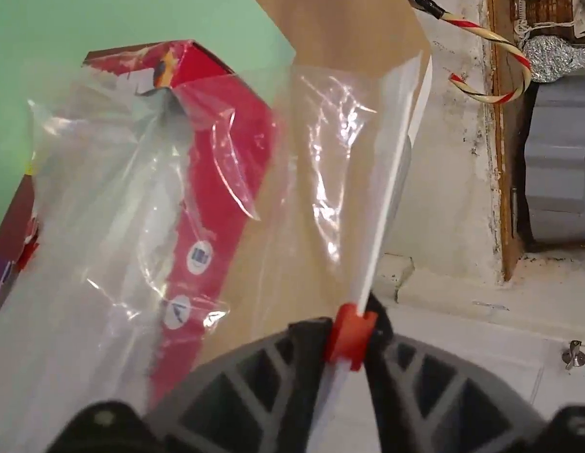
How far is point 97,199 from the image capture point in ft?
0.535

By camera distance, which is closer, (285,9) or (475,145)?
(285,9)

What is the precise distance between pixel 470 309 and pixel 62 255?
62.21 inches

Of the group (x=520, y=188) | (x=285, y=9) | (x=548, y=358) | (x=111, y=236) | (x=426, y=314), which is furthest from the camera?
(x=426, y=314)

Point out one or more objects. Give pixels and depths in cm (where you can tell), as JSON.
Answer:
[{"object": "zipper", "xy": [385, 215]}, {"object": "long red cardboard box", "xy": [201, 107], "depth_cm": 17.5}, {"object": "clear ziplock bag", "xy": [107, 241]}]

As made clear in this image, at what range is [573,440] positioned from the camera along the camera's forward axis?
0.216 feet

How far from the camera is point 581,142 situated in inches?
51.18

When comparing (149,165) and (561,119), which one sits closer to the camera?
(149,165)

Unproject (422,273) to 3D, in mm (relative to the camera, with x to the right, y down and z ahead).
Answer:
(495, 183, 1771)

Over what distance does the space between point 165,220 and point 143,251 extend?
0.043ft

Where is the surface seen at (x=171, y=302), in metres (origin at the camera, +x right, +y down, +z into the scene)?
(-0.047, 0.029, 0.184)

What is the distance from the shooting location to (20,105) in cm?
19.8

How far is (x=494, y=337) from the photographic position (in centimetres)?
145.0

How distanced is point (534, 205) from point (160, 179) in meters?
1.553

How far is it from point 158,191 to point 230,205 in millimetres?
37

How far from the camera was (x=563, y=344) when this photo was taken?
1.333 m

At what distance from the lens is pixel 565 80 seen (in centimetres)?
143.8

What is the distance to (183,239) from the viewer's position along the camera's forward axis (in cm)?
18.2
